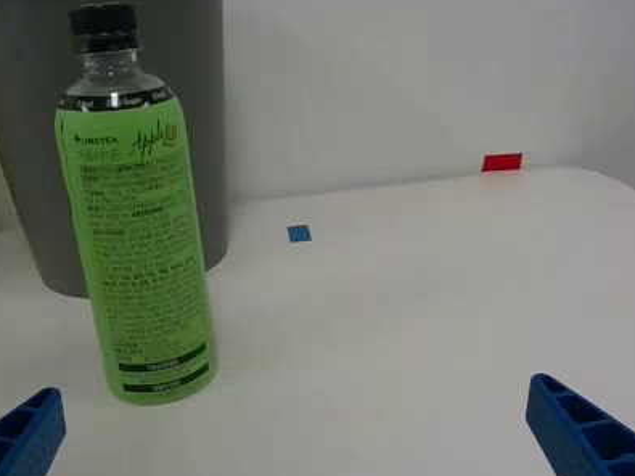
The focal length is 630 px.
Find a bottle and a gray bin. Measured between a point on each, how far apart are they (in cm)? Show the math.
Bottle: pixel (122, 153), depth ≈ 29.2 cm
Gray bin: pixel (16, 49), depth ≈ 39.0 cm
Difference across the image ≈ 12.0 cm
Depth difference = 39.0 − 29.2 = 9.8 cm
Total distance = √(difference across the image² + depth difference²) = √(12.0² + 9.8²) = 15.5 cm
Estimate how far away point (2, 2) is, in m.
0.375
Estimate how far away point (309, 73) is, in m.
0.612
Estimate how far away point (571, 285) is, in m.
0.443
